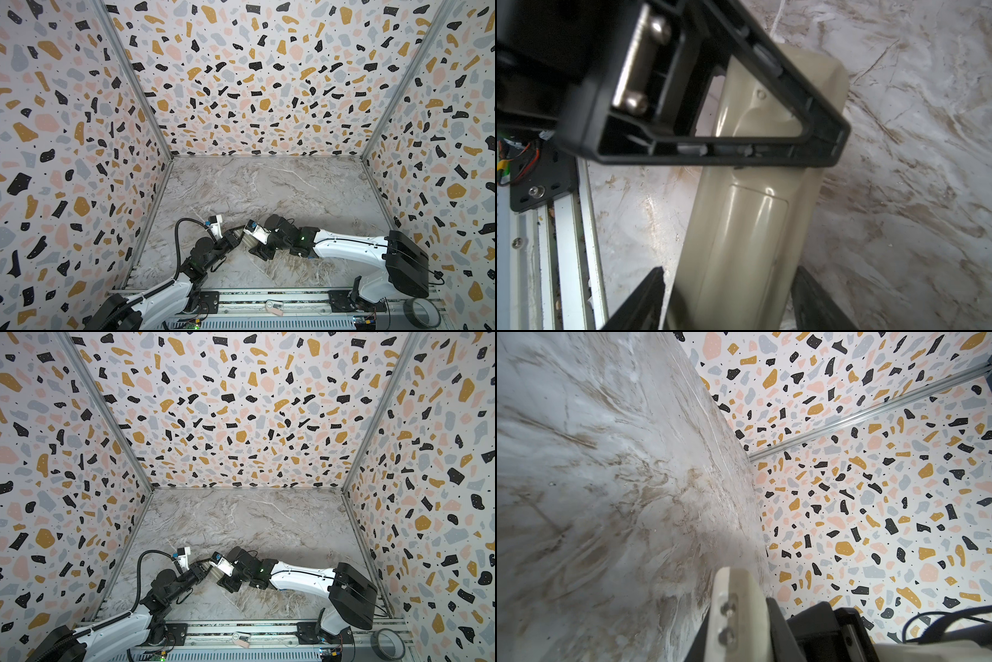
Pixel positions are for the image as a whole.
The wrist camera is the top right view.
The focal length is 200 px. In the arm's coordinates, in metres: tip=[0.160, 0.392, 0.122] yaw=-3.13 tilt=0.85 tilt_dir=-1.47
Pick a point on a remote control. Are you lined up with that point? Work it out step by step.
Remote control: at (743, 233)
Where the gripper would land if it went straight down: (726, 277)
Error right in the image: about 0.010 m
Error up in the image: about 0.017 m
Image right, in the arm's axes = (cos(yaw), sin(yaw)) = (cos(-3.13), sin(-3.13)) = (-1.000, -0.012)
Image up, in the arm's axes = (-sin(yaw), cos(yaw)) = (0.012, -1.000)
Move = error right * image right + error up * image up = 0.010 * (-1.000, -0.012) + 0.017 * (0.012, -1.000) = (-0.010, -0.017) m
New position = tip + move = (0.160, 0.392) + (-0.010, -0.017) = (0.150, 0.375) m
Length of the move = sqrt((-0.010)^2 + (-0.017)^2) = 0.01972 m
Lined up (within 0.02 m)? 0.01972 < 0.02, so yes
